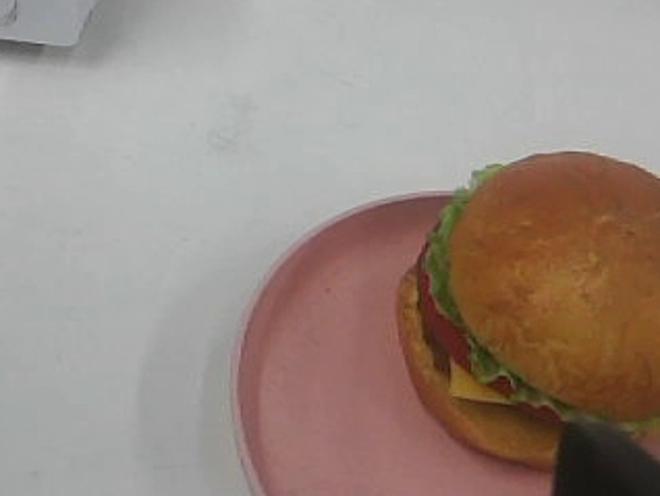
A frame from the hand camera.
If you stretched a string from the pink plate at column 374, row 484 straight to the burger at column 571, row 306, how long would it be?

about 4.0 inches

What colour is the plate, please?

The plate is pink.

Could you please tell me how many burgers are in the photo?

One burger

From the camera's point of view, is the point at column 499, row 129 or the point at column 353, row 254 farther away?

the point at column 499, row 129

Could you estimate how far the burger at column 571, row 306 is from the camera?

about 12.7 inches

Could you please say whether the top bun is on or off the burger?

It's on the burger

